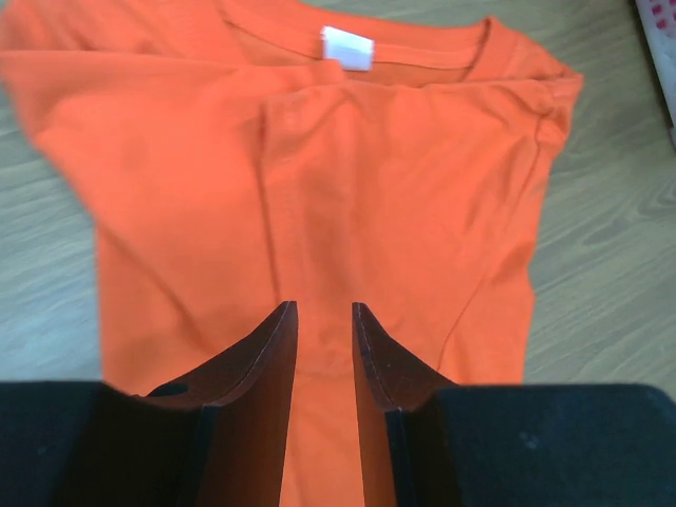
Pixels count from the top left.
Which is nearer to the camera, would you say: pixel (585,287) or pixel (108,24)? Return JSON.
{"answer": "pixel (108,24)"}
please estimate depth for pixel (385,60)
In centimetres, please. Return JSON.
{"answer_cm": 24.7}
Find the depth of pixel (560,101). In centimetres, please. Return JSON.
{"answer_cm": 27.5}
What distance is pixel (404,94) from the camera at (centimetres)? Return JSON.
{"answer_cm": 25.1}
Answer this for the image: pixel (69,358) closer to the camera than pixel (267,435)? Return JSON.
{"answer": false}
